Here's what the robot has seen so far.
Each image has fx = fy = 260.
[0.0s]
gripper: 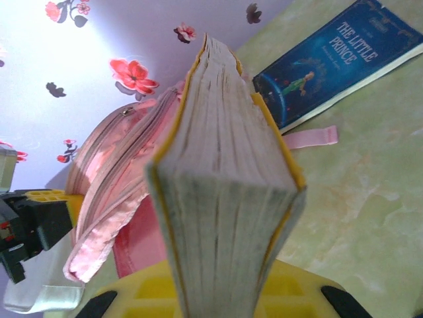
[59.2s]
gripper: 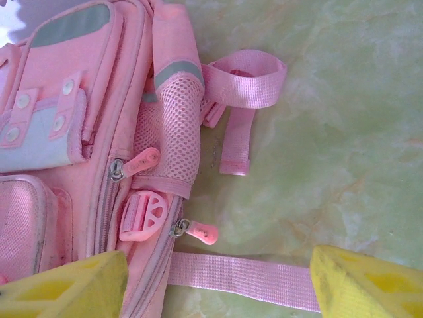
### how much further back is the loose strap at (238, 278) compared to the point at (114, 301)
109 mm

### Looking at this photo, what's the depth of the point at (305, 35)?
219 mm

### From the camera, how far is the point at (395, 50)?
185 mm

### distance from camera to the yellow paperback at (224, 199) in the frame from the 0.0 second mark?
49 mm

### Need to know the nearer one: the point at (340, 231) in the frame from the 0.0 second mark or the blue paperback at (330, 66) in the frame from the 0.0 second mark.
the point at (340, 231) in the frame from the 0.0 second mark

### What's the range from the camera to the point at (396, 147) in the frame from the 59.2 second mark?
170 mm

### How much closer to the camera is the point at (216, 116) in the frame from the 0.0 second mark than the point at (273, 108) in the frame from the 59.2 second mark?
152 mm

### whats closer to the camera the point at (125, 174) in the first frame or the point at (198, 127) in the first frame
the point at (198, 127) in the first frame

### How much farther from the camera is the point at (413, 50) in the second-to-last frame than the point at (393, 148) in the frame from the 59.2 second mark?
133 mm

